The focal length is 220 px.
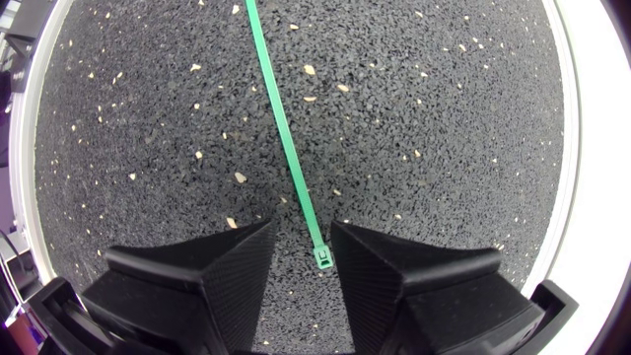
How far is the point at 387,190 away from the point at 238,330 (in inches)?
3.94

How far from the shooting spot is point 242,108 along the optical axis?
4.30 inches

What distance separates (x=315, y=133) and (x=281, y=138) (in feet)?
0.058

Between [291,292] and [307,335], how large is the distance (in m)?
0.046

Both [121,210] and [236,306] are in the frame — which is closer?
[236,306]

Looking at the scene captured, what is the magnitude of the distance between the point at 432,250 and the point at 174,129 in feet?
0.430

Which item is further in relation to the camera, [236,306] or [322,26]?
[322,26]

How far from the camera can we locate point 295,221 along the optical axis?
117 mm

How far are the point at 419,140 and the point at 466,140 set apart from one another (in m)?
0.039

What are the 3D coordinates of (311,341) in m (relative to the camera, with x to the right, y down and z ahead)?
(0.004, 0.130, 0.129)

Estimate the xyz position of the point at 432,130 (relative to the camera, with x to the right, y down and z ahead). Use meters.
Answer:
(0.074, -0.021, 0.115)

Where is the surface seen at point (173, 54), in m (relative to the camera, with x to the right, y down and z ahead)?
(-0.078, -0.066, 0.103)

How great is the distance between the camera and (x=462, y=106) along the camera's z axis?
11.5 centimetres

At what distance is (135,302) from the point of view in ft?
0.101

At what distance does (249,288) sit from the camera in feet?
0.248

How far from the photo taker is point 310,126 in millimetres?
112

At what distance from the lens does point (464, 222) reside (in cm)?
12.4

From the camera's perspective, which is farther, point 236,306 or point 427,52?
point 427,52

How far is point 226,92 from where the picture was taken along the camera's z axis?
108 mm

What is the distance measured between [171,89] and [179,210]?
0.230 ft

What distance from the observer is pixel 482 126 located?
0.117m
